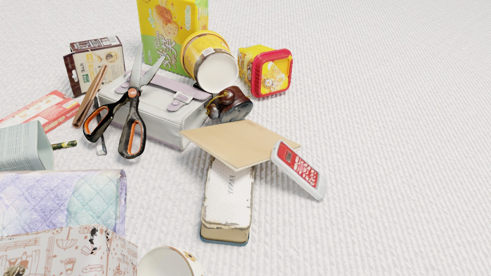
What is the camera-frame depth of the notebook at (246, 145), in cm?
69.5
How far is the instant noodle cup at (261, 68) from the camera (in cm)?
89.1
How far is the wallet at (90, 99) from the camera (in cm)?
72.5
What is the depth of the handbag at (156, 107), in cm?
75.4
